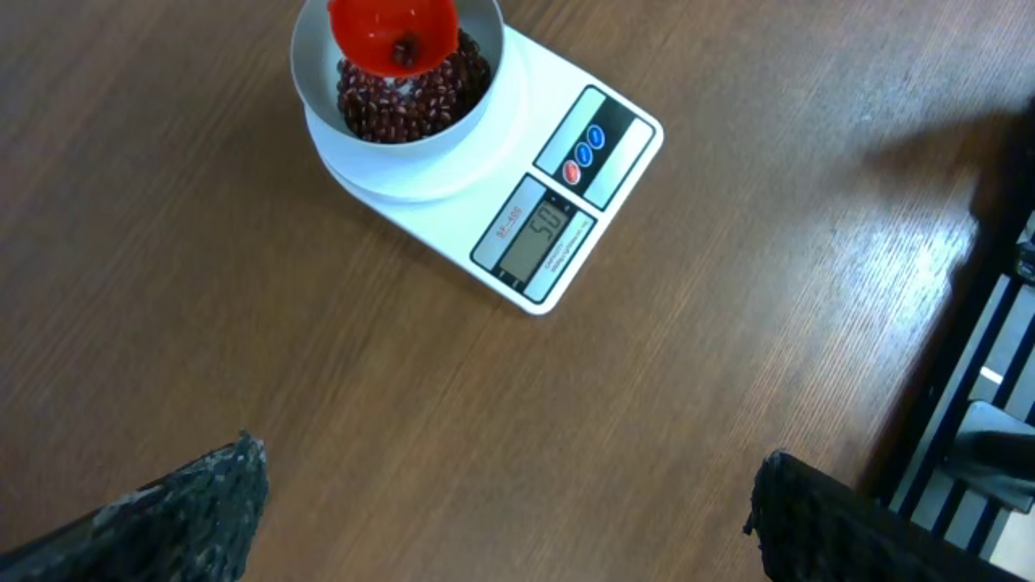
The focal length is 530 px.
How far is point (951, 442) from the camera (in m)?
0.303
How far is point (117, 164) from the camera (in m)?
0.381
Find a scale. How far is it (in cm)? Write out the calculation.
Pixel: (508, 201)
Edges: (412, 235), (538, 45)
Span in pixels = √((538 − 412)² + (235 − 45)²) = 228 px
Real span ≈ 15.3 cm
Distance from the camera = focal length × real span / span in pixels = 530 × 15.3 / 228 = 35.6 cm
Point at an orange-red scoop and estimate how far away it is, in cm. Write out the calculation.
Pixel: (397, 34)
Edges: (335, 38), (456, 38)
Span in pixels = 456 − 335 = 121 px
Real span ≈ 6.1 cm
Distance from the camera = focal length × real span / span in pixels = 530 × 6.1 / 121 = 26.7 cm
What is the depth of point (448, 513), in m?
0.331
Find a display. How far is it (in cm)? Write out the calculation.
Pixel: (547, 223)
Edges: (512, 273), (557, 208)
Span in pixels = √((557 − 512)² + (273 − 208)²) = 79 px
Real span ≈ 5.1 cm
Distance from the camera = focal length × real span / span in pixels = 530 × 5.1 / 79 = 34.2 cm
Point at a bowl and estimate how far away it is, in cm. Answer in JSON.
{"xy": [314, 47], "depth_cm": 30.7}
